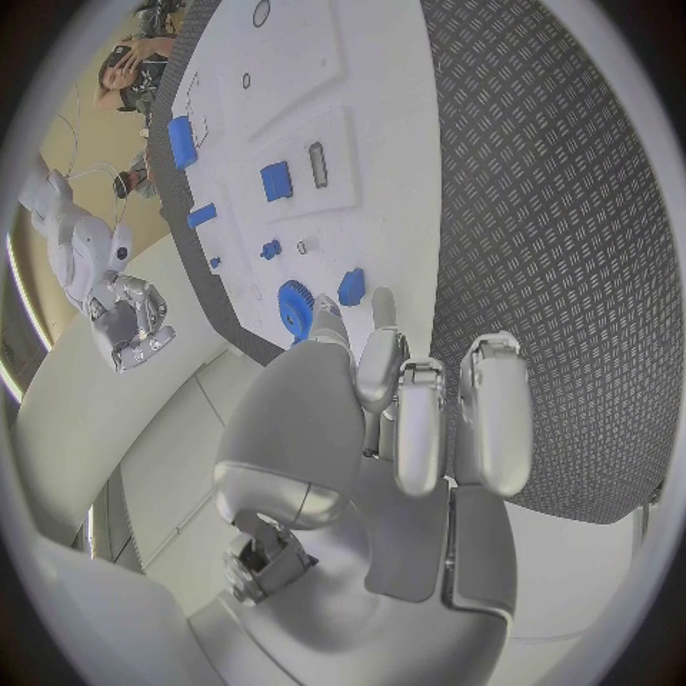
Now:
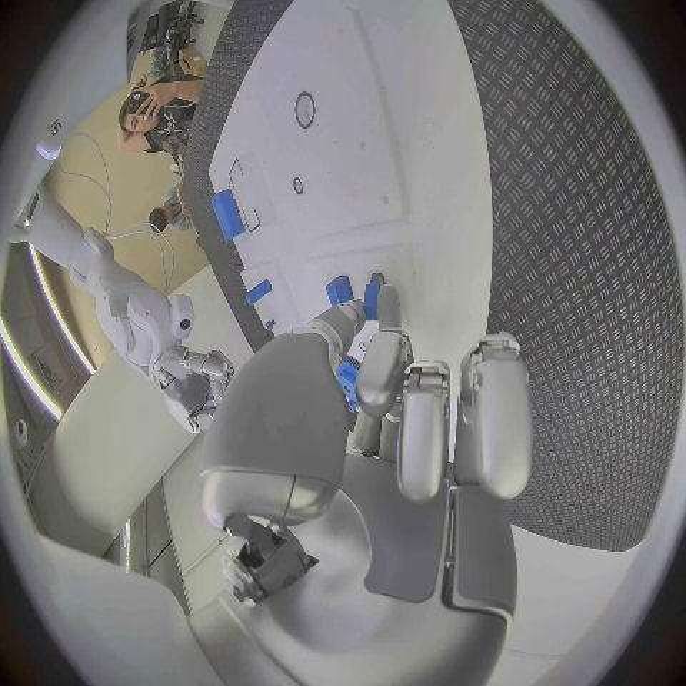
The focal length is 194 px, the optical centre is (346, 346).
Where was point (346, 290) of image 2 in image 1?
[282, 175]
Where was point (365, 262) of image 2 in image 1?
[303, 138]
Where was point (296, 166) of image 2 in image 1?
[247, 64]
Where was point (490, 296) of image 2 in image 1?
[443, 152]
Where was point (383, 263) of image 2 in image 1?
[321, 133]
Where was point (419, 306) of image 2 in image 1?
[360, 174]
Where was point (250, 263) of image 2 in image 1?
[198, 191]
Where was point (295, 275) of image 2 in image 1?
[238, 186]
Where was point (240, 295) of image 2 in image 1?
[193, 244]
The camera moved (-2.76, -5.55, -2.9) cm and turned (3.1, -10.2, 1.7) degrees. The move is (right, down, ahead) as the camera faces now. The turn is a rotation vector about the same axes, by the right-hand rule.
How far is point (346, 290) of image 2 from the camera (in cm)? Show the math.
Same point in image 1: (282, 175)
Lens distortion: too large to triangulate
Depth ≈ 15.7 cm
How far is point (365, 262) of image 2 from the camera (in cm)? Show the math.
Same point in image 1: (303, 138)
Lens distortion: too large to triangulate
Depth ≈ 13.9 cm
